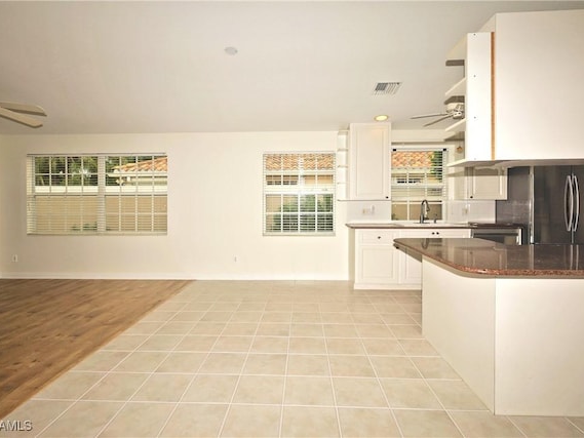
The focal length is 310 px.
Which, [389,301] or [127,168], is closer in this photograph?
[389,301]

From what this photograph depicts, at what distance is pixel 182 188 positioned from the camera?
5.10m

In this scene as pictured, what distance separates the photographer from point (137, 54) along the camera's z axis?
104 inches

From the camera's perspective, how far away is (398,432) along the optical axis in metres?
1.55

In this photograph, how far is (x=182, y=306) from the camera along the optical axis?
364 centimetres

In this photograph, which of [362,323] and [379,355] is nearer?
[379,355]

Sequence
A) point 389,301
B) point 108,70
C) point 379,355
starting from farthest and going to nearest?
point 389,301
point 108,70
point 379,355

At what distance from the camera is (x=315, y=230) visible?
202 inches

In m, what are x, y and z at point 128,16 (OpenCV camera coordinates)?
(-1.16, -1.43, 2.15)

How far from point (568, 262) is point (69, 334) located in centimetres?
378

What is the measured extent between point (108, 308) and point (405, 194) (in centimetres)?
452

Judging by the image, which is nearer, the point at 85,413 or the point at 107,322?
the point at 85,413

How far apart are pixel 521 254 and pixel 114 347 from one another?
3072mm

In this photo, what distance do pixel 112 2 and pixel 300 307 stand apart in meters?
3.20

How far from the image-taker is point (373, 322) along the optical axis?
10.1ft

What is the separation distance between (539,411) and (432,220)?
11.9ft

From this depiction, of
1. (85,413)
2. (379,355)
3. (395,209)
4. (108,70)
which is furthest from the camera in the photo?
(395,209)

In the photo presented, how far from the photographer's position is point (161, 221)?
17.0ft

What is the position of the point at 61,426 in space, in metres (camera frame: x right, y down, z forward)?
(-1.21, 1.08, 1.58)

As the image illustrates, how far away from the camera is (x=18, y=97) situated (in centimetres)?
351

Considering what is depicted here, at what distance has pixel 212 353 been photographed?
2408 millimetres

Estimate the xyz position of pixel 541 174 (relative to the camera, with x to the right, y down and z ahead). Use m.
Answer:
(2.89, -0.51, 3.58)

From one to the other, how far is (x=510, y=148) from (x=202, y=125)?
4.02 metres
